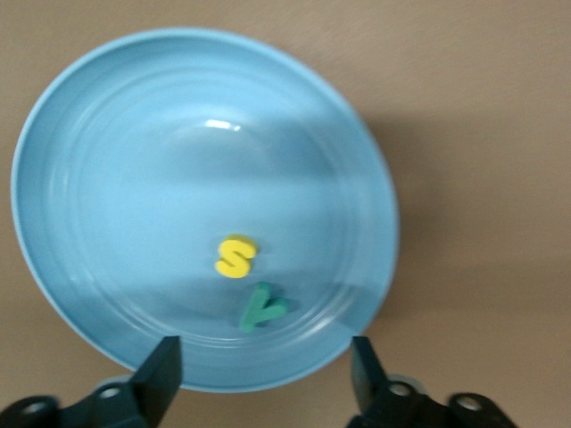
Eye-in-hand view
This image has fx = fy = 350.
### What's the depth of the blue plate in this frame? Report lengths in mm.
167 mm

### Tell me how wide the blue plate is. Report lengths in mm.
193 mm

